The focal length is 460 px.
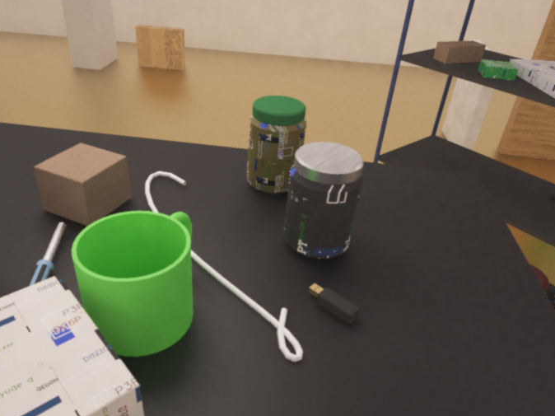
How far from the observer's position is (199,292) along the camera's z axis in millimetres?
415

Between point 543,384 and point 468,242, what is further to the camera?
point 468,242

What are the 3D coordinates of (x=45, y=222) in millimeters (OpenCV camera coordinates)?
(-250, 16, 483)

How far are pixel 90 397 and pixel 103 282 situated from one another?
84 millimetres

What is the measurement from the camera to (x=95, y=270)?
0.375m

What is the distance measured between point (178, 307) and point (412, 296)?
0.721 ft

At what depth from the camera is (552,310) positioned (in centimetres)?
43.4

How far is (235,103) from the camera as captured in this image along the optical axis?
264.1cm

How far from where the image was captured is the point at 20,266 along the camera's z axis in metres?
0.423

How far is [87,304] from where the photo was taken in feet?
1.093

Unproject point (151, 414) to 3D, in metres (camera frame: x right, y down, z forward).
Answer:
(-0.087, 0.143, 0.311)

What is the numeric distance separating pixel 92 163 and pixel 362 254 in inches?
11.97

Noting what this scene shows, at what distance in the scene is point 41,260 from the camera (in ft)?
1.344

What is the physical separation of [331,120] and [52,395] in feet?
7.841

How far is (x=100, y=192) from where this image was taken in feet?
1.585

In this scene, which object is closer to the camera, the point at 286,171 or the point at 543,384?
the point at 543,384
